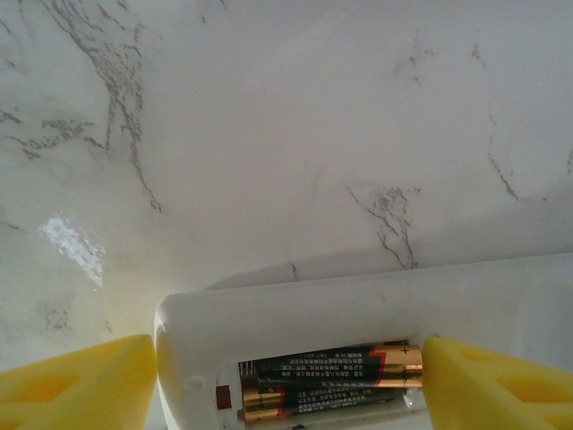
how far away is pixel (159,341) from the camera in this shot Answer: Maybe 91 mm.
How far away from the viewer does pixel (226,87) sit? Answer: That's 93 mm.
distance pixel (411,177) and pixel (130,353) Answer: My estimate is 89 mm.
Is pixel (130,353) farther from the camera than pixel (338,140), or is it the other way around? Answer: Pixel (338,140) is the farther one.
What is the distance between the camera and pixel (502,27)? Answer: Depth: 100 mm.
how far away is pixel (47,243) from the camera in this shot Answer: Its depth is about 96 mm.
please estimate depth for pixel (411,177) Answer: Roughly 106 mm from the viewpoint.
